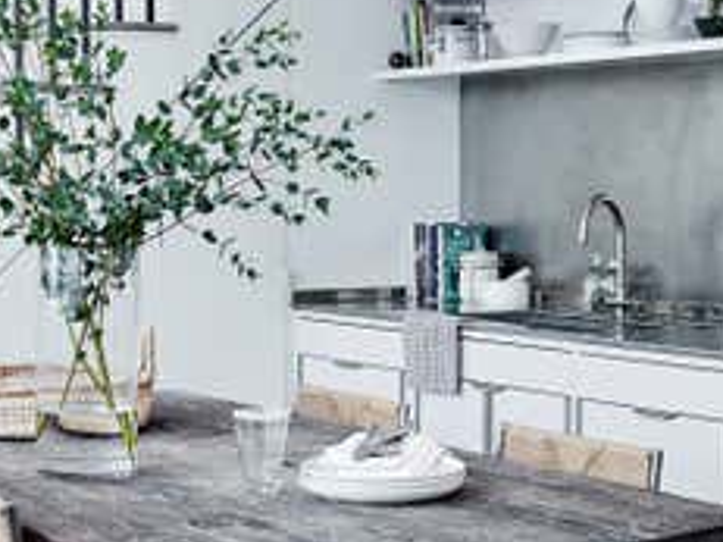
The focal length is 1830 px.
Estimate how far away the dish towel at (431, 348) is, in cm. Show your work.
Edges: (430, 310), (430, 395)
Physical span ≈ 24.2 cm
Span in pixels = 395 − 310 = 85 px
Distance from the camera = focal length × physical span / span in pixels = 1830 × 24.2 / 85 = 521.0 cm
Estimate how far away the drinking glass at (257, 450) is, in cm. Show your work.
Edges: (261, 407), (258, 493)
Physical span ≈ 13.9 cm
Span in pixels = √((261 − 258)² + (493 − 407)²) = 86 px
Distance from the camera = focal length × physical span / span in pixels = 1830 × 13.9 / 86 = 295.8 cm
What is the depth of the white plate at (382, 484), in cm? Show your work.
Edges: (300, 487), (466, 479)
Physical span ≈ 26.8 cm
Span in pixels = √((466 − 300)² + (487 − 479)²) = 166 px
Distance from the camera = focal length × physical span / span in pixels = 1830 × 26.8 / 166 = 295.4 cm
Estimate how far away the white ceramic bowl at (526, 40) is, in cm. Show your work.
Edges: (493, 37), (560, 31)
Physical span ≈ 20.2 cm
Span in pixels = √((560 − 493)² + (37 − 31)²) = 67 px
Distance from the camera = focal length × physical span / span in pixels = 1830 × 20.2 / 67 = 551.7 cm
